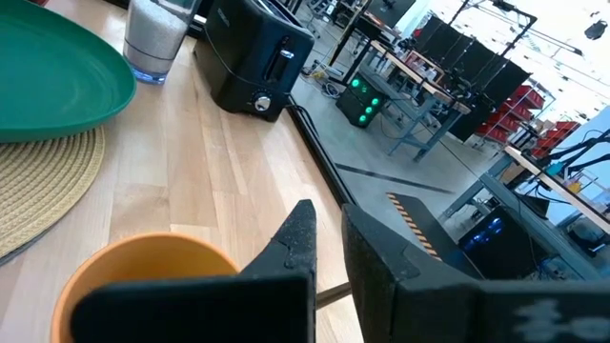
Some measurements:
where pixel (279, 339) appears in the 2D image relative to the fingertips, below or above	below
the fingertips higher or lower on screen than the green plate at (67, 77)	lower
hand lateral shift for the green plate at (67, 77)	left by 26.7cm
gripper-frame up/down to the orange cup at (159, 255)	down by 3.7cm
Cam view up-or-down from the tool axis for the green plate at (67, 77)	up
